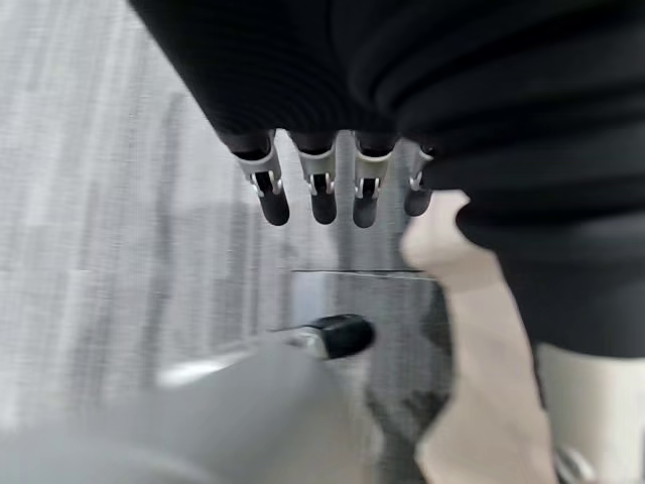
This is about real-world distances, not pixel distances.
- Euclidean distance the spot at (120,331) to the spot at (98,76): 45.9 cm
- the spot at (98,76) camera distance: 55.4 cm
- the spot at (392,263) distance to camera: 52.9 cm
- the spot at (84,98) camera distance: 54.6 cm
